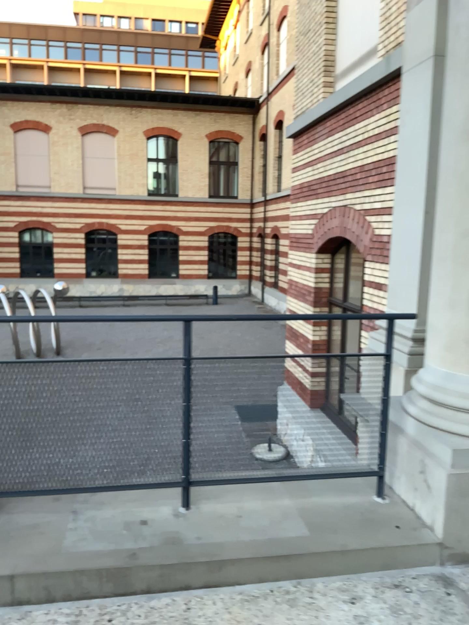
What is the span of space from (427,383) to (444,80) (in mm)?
1542

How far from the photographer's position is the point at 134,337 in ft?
8.48

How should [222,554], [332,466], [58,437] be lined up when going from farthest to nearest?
[332,466] > [58,437] > [222,554]

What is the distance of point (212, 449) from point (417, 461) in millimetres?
1089

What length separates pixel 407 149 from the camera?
4492 mm

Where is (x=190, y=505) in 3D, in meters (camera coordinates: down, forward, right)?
(1.04, 2.73, -0.22)

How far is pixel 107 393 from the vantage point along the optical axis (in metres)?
2.58

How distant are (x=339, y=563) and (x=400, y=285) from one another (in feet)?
9.01

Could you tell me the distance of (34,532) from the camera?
8.04ft

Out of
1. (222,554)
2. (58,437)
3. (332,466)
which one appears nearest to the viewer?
(222,554)

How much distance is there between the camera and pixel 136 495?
2.81 metres

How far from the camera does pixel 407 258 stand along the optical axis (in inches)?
178

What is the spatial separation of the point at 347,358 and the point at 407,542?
0.91m

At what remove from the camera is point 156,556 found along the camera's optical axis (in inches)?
91.3

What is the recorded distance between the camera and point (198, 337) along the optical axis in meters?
2.63

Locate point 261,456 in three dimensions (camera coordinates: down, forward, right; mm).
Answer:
(792, 2756, 146)

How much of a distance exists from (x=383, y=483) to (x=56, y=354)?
189 cm

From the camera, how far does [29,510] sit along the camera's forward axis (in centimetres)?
264

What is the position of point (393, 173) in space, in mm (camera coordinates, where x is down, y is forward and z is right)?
(-1191, 4730, 1438)

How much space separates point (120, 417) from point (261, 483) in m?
0.91

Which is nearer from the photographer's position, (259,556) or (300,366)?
(259,556)
